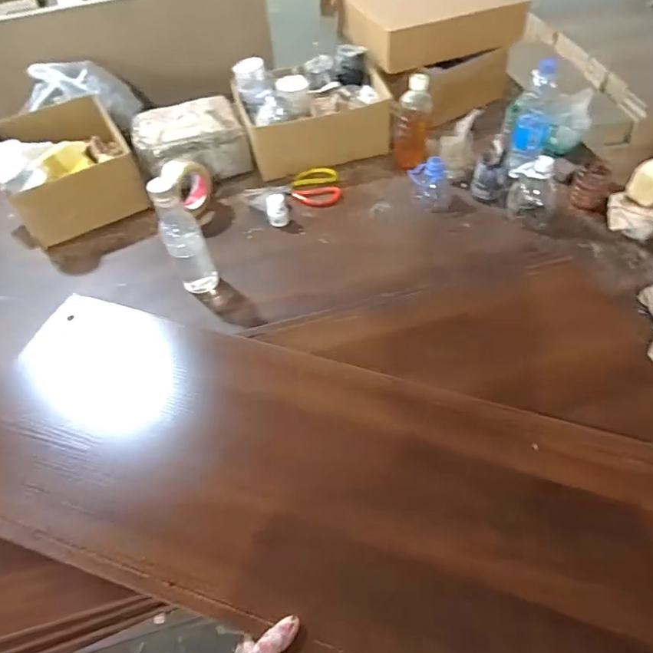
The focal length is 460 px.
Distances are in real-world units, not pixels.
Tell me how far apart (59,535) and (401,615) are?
0.39 meters

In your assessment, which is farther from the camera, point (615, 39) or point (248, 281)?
point (615, 39)

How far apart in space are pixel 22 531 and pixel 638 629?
67.4 centimetres

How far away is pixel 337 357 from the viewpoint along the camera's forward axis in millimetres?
675

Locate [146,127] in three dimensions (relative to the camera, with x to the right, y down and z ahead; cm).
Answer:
(-38.4, -41.8, 105.8)

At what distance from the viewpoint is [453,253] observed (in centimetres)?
93.0

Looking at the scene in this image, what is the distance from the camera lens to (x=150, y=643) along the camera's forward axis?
115.0cm

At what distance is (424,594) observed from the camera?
46.5 centimetres

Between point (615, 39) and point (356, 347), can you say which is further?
point (615, 39)

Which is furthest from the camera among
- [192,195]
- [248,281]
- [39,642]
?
[192,195]

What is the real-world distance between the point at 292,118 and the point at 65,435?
2.529 ft

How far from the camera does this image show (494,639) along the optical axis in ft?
1.38

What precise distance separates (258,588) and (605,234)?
853mm

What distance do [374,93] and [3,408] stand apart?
0.96 m

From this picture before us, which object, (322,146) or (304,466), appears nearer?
(304,466)

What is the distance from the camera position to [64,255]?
972 mm

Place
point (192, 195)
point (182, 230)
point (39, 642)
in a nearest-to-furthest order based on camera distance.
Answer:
1. point (39, 642)
2. point (182, 230)
3. point (192, 195)

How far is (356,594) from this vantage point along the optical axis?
0.47 metres

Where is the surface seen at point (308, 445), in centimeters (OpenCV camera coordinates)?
(-2.2, 15.5, 57.2)

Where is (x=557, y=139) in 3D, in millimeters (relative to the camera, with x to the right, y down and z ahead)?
(508, -402, 1038)

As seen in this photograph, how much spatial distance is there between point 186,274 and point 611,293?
2.569ft

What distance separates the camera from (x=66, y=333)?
691 millimetres

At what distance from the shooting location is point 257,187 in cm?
111.2
